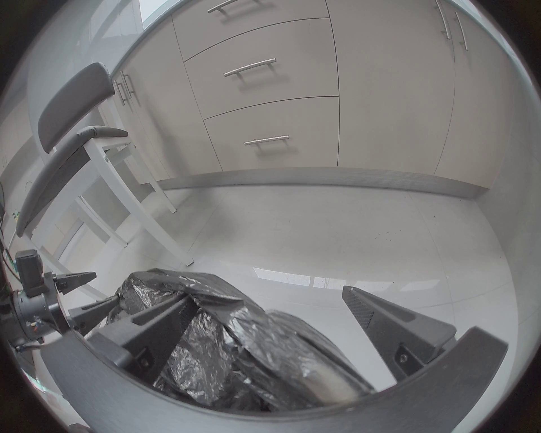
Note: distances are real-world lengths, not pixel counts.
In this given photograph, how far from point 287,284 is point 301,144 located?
1.341ft

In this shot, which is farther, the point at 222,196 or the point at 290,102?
the point at 222,196

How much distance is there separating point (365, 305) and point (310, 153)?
1.524 feet

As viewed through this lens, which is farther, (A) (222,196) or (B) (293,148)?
(A) (222,196)

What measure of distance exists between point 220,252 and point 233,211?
0.181m

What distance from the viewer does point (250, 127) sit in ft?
1.407

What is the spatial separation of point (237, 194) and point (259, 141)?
270 mm

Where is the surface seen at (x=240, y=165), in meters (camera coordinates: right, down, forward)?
(-0.122, -0.200, 0.547)

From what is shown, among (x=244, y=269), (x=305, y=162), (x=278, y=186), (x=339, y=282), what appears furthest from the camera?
(x=278, y=186)

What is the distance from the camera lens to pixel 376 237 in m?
0.364

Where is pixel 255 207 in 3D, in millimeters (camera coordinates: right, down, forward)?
(-58, -33, 551)

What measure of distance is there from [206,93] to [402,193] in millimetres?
806

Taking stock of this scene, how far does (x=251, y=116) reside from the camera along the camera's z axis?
398 millimetres

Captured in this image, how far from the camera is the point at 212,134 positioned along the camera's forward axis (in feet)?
1.545

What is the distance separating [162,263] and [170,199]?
47.8 cm

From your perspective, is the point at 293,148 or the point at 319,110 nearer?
the point at 319,110

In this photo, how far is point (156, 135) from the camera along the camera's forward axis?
51.0cm

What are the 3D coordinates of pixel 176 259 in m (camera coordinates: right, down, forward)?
(-0.327, 0.149, 0.438)

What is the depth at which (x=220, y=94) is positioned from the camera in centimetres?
35.9

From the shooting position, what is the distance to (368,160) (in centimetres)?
39.7

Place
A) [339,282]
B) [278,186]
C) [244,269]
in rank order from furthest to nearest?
[278,186] → [244,269] → [339,282]

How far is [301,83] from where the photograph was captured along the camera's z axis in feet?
0.981

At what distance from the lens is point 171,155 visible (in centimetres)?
58.1
